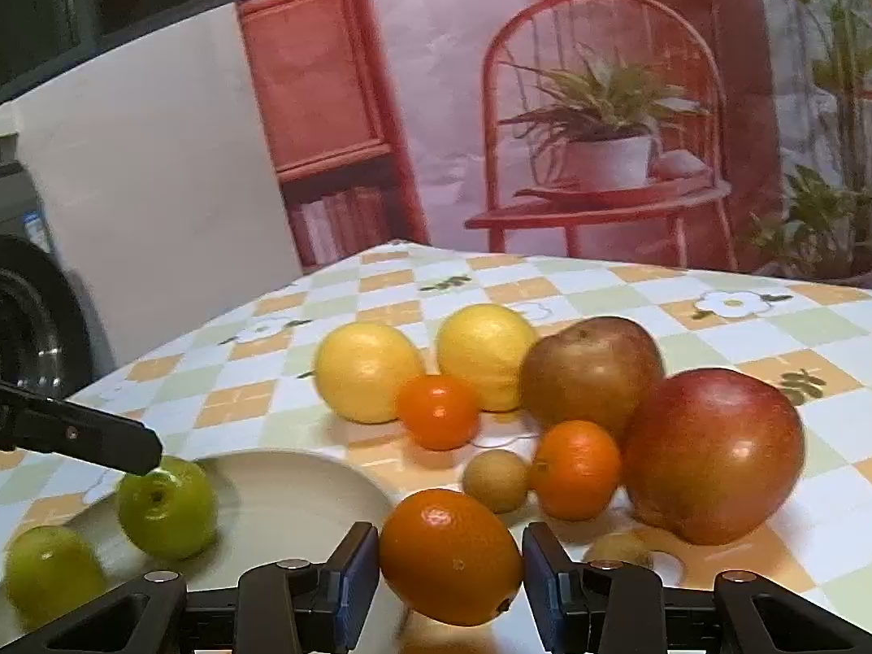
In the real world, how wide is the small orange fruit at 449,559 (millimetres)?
approx. 36 mm

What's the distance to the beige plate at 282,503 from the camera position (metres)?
approx. 0.261 m

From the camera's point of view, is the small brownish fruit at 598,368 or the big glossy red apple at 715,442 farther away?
the small brownish fruit

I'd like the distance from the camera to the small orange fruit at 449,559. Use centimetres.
approx. 13.6 cm

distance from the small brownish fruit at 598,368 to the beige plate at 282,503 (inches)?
approx. 5.9 in

